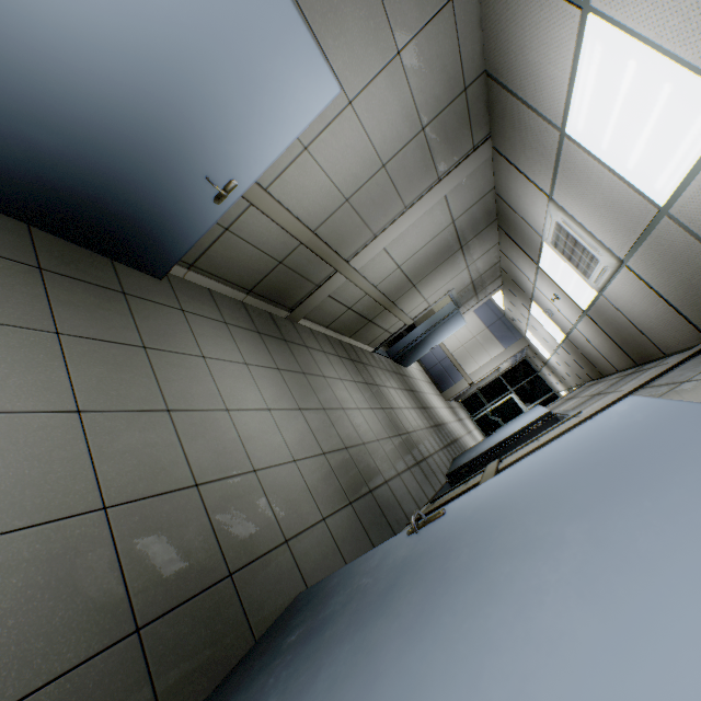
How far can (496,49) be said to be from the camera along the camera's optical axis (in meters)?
2.87

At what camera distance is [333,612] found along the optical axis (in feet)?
4.43

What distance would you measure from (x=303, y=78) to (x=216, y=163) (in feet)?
2.62

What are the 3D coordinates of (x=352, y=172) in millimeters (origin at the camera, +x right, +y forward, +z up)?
(16, 3379, 1716)

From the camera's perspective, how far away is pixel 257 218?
10.6 ft

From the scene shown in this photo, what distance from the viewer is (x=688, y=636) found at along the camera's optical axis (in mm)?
439

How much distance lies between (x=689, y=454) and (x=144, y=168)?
9.51 feet

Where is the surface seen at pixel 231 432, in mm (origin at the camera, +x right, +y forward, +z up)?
(-848, 2502, -582)

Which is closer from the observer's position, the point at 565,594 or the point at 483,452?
the point at 565,594

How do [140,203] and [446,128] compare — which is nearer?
[140,203]

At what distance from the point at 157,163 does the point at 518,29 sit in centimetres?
269

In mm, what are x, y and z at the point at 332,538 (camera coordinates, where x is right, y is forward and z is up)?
(-136, 2646, -1418)

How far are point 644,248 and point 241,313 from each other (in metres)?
3.81

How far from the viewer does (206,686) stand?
56.1 inches

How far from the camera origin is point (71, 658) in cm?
117

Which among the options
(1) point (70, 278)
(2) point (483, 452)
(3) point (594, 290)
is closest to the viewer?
(1) point (70, 278)

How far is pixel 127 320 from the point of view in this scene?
7.81 feet

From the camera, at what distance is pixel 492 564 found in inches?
36.2

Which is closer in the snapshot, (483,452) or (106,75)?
(106,75)

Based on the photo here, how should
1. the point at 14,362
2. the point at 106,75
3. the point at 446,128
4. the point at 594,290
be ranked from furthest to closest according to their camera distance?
the point at 594,290, the point at 446,128, the point at 106,75, the point at 14,362

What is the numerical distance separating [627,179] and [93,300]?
3.84 metres

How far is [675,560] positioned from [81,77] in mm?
2831

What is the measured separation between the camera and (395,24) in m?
2.49
